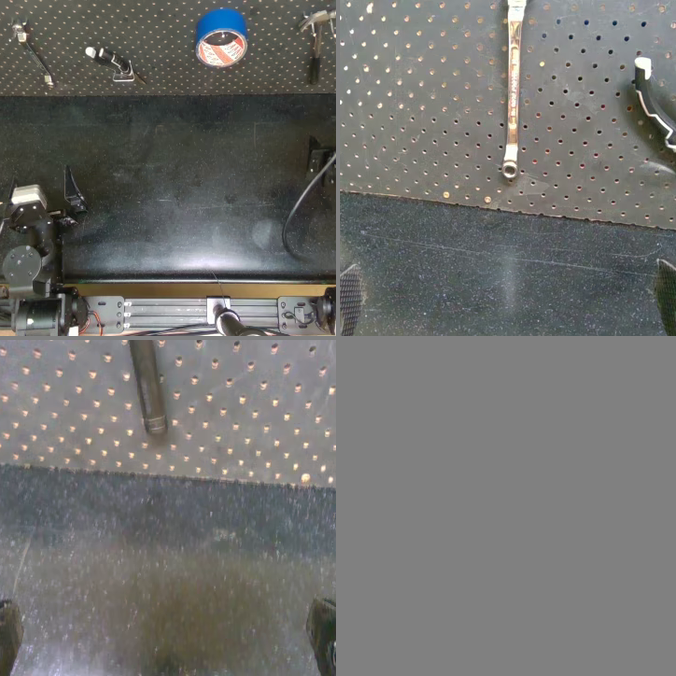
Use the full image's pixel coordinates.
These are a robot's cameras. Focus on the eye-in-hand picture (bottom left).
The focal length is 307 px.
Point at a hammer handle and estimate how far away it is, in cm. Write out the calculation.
Location: (146, 387)
Endpoints: (137, 389), (161, 384)
Size in the image = sqrt((161 - 137)**2 + (389 - 384)**2) = 25 px
Actual size ~ 1.8 cm
Distance = focal length * actual size / size in the image = 307 * 1.8 / 25 = 22.1 cm
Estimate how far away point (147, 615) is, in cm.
24.5
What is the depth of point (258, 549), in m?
0.27
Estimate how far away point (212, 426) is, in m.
0.26
